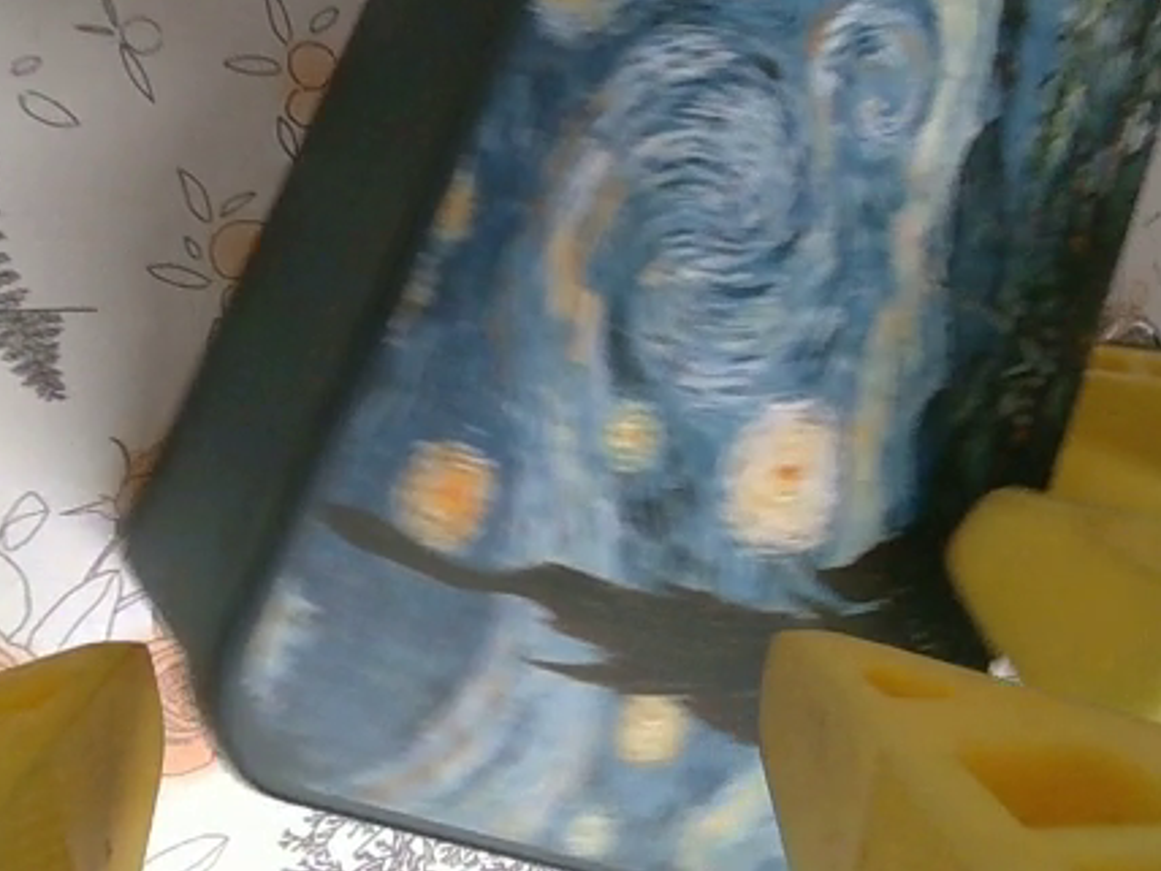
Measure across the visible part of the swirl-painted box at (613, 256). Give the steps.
Real size ≈ 13.9 cm
Edges: (317, 120), (1052, 457)
Size in pixels = sqrt((1052 - 317)^2 + (457 - 120)^2) = 809 px
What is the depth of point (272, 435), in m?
0.135
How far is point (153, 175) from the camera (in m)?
0.188
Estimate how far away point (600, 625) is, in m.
0.140
